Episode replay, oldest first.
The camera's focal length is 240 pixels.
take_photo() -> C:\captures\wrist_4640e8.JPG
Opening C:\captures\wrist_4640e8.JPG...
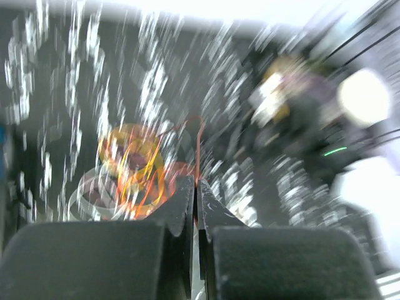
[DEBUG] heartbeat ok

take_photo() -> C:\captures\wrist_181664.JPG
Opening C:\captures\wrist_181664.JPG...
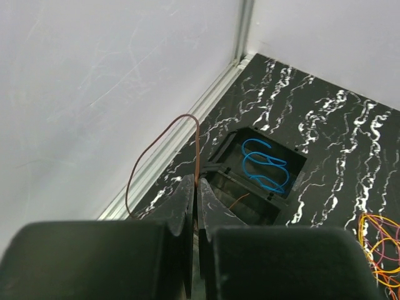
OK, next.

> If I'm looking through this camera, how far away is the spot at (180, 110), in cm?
Around 61.6 cm
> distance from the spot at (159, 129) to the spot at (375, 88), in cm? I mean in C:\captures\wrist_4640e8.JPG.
Around 65.5 cm
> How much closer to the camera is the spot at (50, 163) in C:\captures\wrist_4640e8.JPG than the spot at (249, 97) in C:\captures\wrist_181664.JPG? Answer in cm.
16.0 cm
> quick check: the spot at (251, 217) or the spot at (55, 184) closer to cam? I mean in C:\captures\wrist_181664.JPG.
The spot at (55, 184)
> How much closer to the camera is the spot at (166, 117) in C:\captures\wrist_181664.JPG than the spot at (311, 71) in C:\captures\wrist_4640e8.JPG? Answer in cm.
17.4 cm
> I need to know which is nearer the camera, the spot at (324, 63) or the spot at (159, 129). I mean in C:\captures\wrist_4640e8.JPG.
The spot at (159, 129)
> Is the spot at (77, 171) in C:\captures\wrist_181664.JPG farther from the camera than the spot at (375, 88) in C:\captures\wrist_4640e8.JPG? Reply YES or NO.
NO
